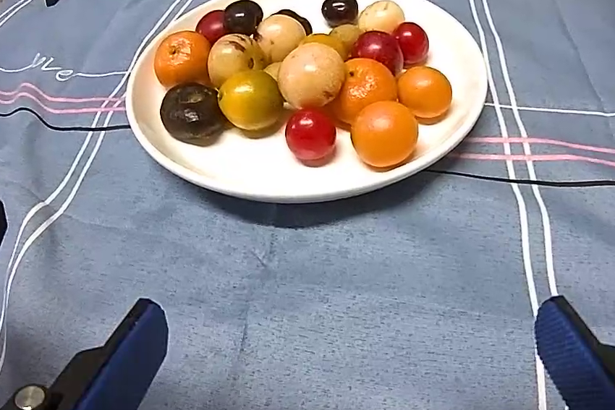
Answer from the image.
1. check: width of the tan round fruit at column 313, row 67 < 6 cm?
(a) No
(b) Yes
(b) Yes
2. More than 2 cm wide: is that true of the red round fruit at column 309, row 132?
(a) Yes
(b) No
(a) Yes
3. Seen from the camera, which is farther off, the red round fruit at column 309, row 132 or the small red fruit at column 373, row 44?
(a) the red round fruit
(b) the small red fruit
(b) the small red fruit
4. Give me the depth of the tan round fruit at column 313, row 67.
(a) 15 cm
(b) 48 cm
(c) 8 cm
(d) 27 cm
(d) 27 cm
